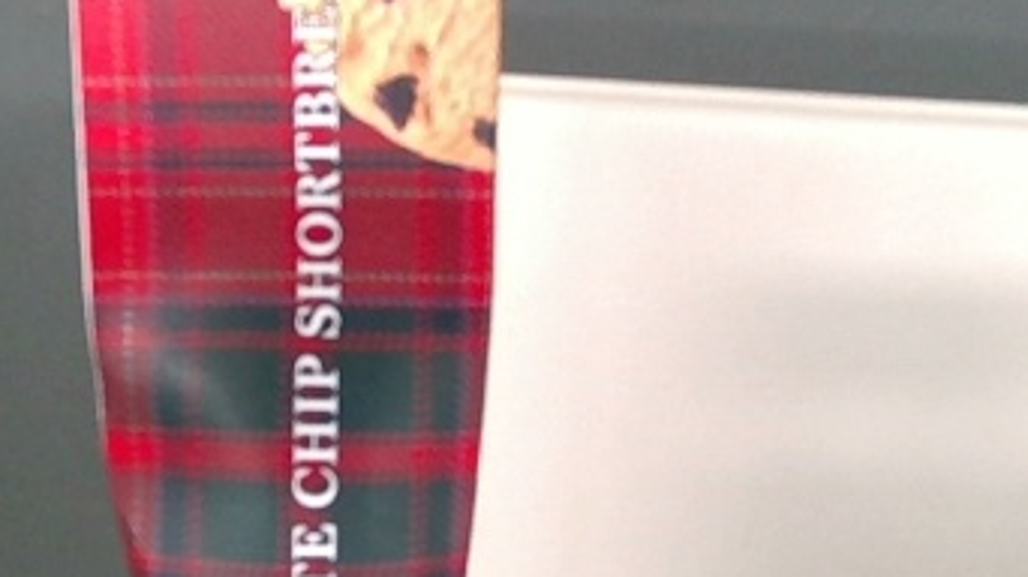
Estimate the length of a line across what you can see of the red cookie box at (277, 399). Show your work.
Physical size ≈ 3.4 cm
Endpoints: (103, 399), (482, 399)
Size in the image = 482 − 103 = 379 px
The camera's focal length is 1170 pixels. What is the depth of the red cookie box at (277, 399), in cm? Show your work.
Depth = focal length × physical size / size in the image = 1170 × 3.4 / 379 = 10.5 cm
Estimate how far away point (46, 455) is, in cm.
39.0
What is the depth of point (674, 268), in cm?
37.1
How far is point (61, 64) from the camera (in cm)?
36.7
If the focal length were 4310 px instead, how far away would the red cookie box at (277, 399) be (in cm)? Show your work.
Depth = focal length × physical size / size in the image = 4310 × 3.4 / 379 = 38.7 cm
